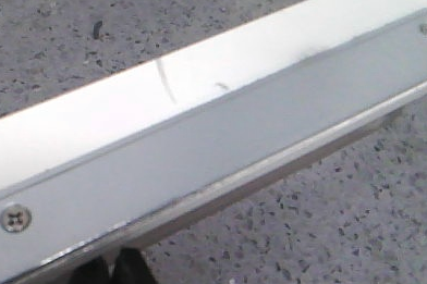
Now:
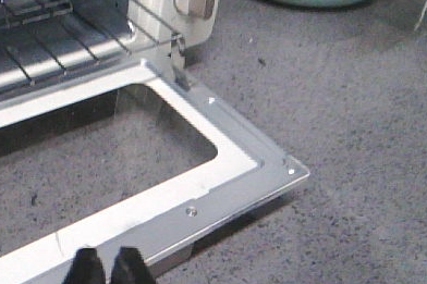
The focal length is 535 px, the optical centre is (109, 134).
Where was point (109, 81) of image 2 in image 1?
out of view
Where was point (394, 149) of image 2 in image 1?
out of view
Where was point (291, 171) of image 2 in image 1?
out of view
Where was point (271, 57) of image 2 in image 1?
out of view
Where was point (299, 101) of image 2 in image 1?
out of view
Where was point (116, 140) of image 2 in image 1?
out of view
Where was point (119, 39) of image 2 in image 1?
out of view
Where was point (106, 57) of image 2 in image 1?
out of view
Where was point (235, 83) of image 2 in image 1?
out of view
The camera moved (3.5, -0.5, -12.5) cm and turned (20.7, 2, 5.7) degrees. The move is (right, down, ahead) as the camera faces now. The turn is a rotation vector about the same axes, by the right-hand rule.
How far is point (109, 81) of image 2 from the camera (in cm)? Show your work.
Match in image 1: out of view, so can't triangulate
Estimated depth: about 37.3 cm
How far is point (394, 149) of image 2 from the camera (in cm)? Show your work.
Match in image 1: out of view, so can't triangulate
Estimated depth: about 38.8 cm
